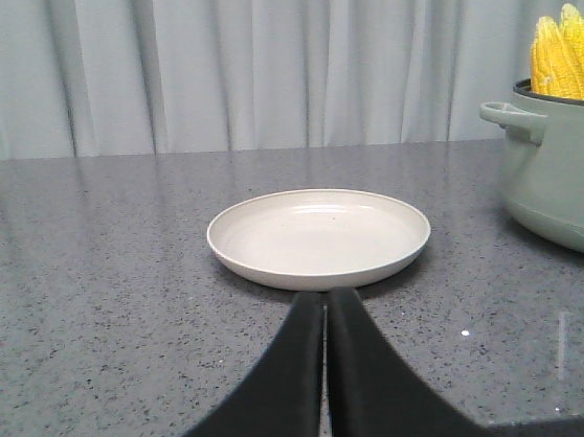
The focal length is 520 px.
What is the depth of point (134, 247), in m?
0.500
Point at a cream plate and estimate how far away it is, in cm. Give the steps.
Position in the image: (319, 239)
Edges: (207, 239), (427, 239)
Span in pixels = 427 - 207 = 220 px
Actual span ≈ 18.7 cm
Depth = focal length · actual span / span in pixels = 520 · 18.7 / 220 = 44.2 cm
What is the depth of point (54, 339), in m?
0.357
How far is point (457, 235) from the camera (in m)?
0.507
